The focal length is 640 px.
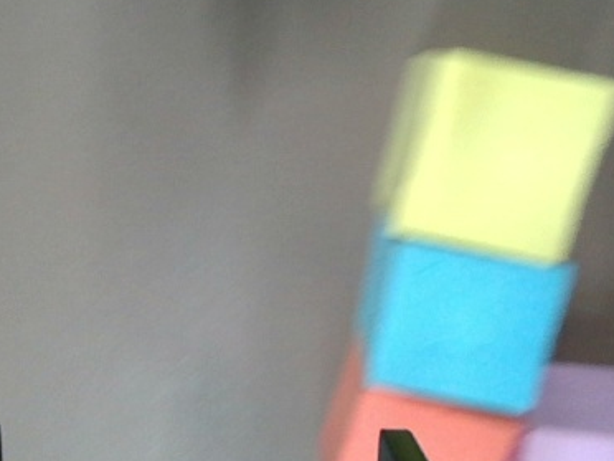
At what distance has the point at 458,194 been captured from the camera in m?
0.225

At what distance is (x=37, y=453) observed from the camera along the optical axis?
0.327m

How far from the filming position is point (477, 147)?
0.722 ft

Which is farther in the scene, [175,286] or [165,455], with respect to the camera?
[165,455]

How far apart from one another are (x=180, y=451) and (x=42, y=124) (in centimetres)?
17.7

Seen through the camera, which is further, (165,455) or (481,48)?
(165,455)

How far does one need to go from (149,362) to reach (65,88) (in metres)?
0.138

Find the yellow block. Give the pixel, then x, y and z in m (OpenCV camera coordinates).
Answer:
(502, 157), at (0.064, -0.024, 0.220)

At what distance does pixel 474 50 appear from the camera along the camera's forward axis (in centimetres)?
27.1

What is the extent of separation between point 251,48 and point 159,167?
0.067m

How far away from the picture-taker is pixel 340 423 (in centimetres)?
27.5

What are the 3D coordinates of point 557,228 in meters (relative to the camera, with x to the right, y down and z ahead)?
(0.084, -0.001, 0.228)

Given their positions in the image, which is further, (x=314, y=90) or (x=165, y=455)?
(x=165, y=455)

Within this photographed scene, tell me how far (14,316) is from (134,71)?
0.137m

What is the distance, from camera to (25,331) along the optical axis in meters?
0.308

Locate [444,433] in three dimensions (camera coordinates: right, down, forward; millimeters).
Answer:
(52, 78, 253)

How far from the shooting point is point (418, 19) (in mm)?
268

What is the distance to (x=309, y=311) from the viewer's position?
0.303 meters
